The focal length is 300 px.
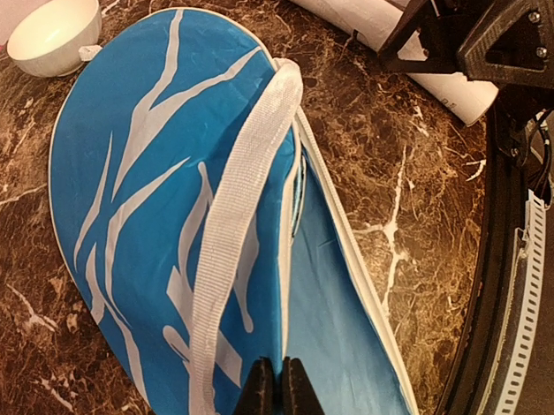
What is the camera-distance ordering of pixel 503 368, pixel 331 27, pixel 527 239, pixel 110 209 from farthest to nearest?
1. pixel 331 27
2. pixel 527 239
3. pixel 503 368
4. pixel 110 209

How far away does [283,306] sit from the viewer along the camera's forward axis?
92 mm

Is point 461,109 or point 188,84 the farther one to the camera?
point 461,109

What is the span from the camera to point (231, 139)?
0.139m

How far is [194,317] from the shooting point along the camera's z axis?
0.107m

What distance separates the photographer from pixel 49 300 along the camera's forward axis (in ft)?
0.656

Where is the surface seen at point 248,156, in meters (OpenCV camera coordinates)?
(-0.011, -0.020, 0.118)

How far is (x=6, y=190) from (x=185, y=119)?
0.240 metres

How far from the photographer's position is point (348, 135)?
0.966 ft

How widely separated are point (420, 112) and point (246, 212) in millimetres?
303

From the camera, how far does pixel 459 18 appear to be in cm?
16.6

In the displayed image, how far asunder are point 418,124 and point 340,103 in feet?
0.318

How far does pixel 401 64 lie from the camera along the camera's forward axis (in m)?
0.182

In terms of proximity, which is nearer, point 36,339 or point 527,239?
point 36,339

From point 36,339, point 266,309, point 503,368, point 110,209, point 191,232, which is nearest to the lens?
point 266,309

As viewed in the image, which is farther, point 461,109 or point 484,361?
point 461,109

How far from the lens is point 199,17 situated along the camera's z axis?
0.582 feet

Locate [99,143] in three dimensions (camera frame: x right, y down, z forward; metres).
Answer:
(-0.117, -0.043, 0.174)

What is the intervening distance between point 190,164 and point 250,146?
0.038 metres

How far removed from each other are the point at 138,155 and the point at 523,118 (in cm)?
46.9

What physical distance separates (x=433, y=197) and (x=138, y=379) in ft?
1.024

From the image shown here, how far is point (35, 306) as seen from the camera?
19.5 centimetres

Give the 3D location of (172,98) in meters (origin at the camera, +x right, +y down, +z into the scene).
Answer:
(-0.059, -0.062, 0.159)
